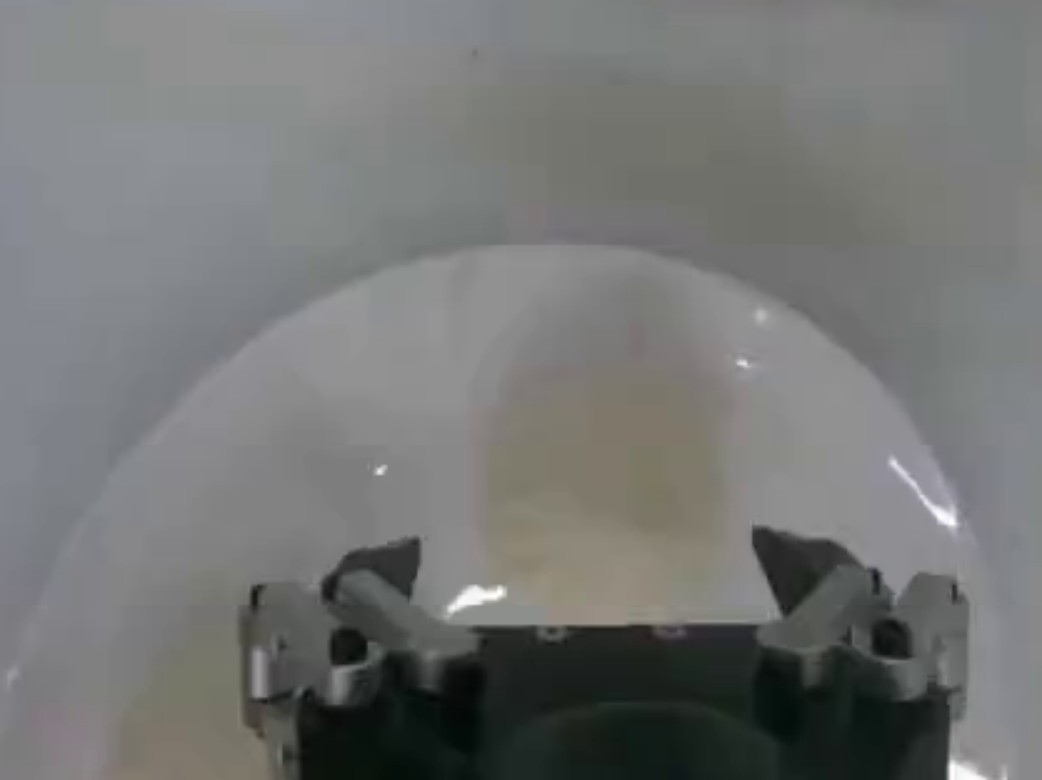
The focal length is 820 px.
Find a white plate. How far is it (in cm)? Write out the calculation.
Pixel: (555, 406)
Edges: (79, 528), (964, 522)
Apparent span = sqrt((964 - 79)^2 + (528 - 522)^2) = 885 px
Physical span ≈ 27.5 cm
Depth = focal length * physical span / apparent span = 820 * 27.5 / 885 = 25.5 cm
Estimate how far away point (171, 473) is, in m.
0.223
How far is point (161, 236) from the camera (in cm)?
24.4
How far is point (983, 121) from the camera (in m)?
0.316
